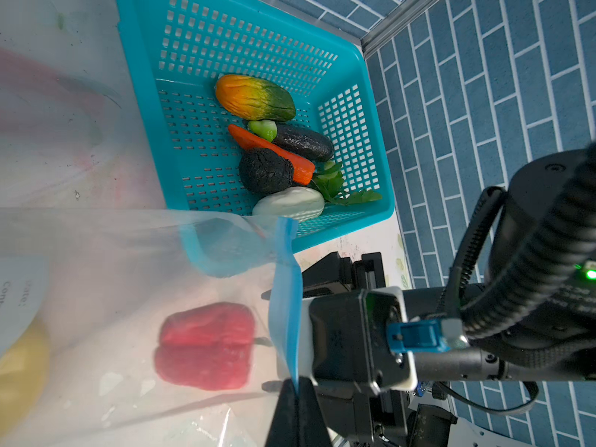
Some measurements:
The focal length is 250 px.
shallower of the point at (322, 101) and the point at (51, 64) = The point at (51, 64).
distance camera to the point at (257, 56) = 34.6 cm.
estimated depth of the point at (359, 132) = 43.7 cm.
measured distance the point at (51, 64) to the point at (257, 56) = 21.7 cm.
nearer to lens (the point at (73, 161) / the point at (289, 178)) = The point at (73, 161).
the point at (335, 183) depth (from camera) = 44.1 cm.
